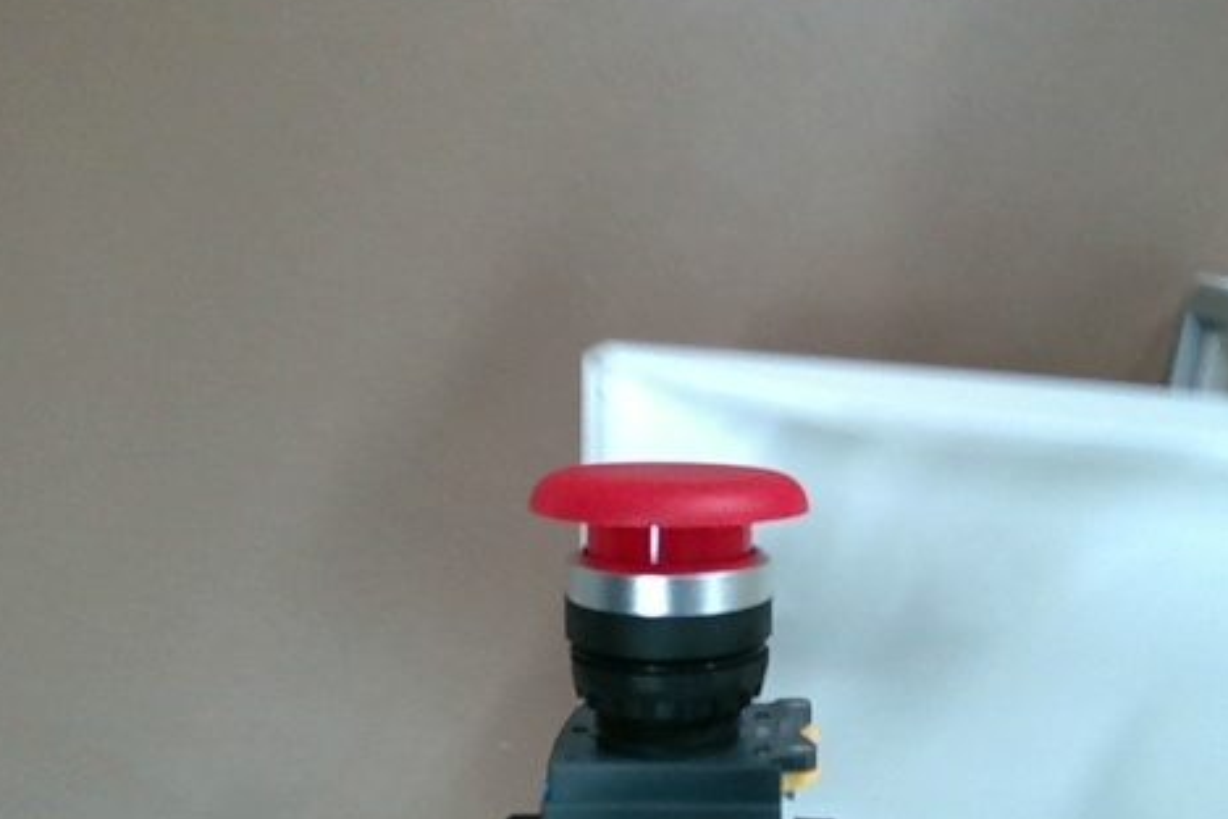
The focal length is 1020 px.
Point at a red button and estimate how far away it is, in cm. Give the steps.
Location: (659, 518)
Endpoints: (552, 518), (783, 518)
Apparent size = 783 − 552 = 231 px
Actual size ≈ 3.3 cm
Distance = focal length × actual size ÷ apparent size = 1020 × 3.3 ÷ 231 = 14.6 cm
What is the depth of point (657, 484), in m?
0.143
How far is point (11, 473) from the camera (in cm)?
45.3
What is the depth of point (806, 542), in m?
0.258
